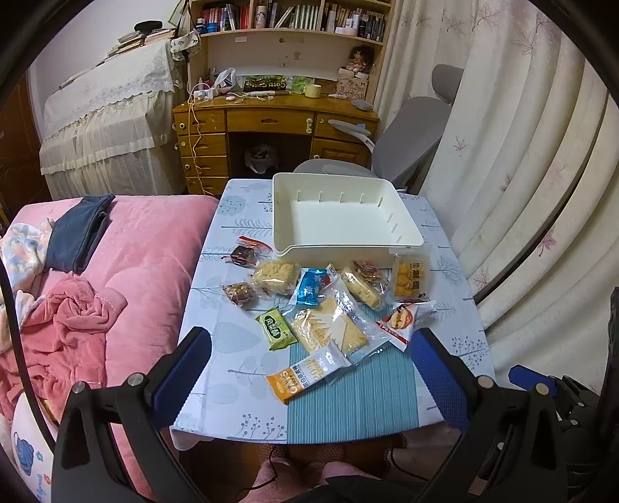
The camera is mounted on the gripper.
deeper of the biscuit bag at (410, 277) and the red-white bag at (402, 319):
the biscuit bag
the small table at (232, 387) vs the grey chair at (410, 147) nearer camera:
the small table
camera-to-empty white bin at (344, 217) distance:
62.2 centimetres
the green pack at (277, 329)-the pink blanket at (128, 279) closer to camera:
the green pack
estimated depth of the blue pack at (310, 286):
41.6 centimetres
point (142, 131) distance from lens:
100.2 centimetres
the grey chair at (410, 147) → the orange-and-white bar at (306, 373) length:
84.5 centimetres
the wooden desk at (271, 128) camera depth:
117.5 centimetres
